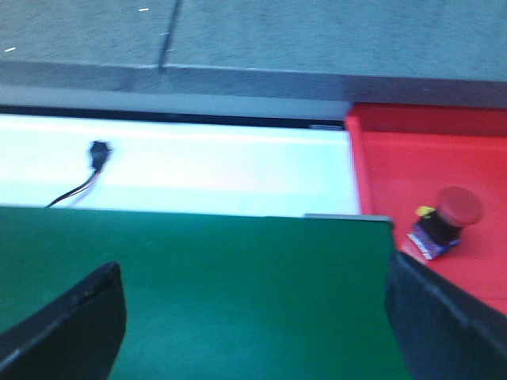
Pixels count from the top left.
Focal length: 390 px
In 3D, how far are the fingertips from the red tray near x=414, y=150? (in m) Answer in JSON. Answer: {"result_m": 0.413}
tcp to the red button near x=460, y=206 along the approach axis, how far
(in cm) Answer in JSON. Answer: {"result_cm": 21.1}
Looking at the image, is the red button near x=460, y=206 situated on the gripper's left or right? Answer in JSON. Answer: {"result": "right"}
